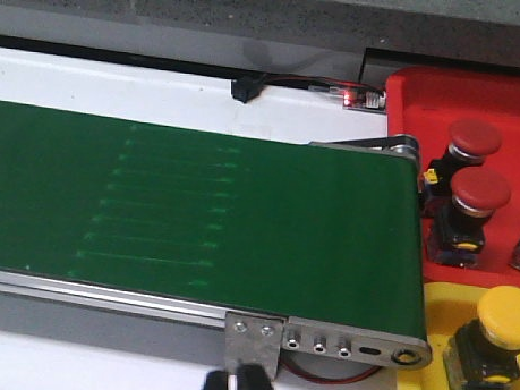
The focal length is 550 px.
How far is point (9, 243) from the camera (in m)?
0.336
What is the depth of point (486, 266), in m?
0.422
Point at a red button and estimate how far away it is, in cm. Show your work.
Position in the image: (475, 136)
Endpoints: (451, 137), (501, 137)
Apparent span = 501 - 451 = 50 px
Real span: about 3.5 cm
Depth = focal length * real span / apparent span = 550 * 3.5 / 50 = 38.5 cm
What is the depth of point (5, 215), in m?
0.349
